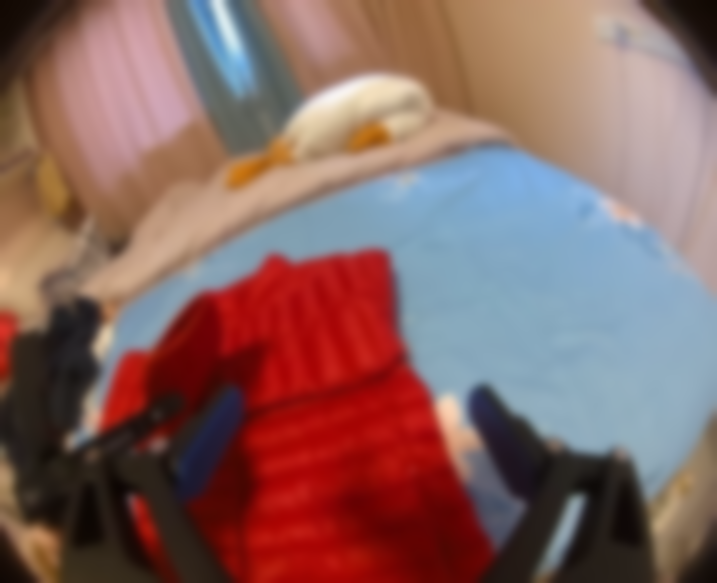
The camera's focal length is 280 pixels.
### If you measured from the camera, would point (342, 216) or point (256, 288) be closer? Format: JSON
{"answer": "point (256, 288)"}

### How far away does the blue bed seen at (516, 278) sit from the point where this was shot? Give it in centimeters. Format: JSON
{"answer_cm": 30.6}

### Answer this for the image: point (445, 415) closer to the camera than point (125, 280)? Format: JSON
{"answer": true}

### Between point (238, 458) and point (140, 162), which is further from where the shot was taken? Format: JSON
{"answer": "point (140, 162)"}

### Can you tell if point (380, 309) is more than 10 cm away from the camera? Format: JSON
{"answer": true}

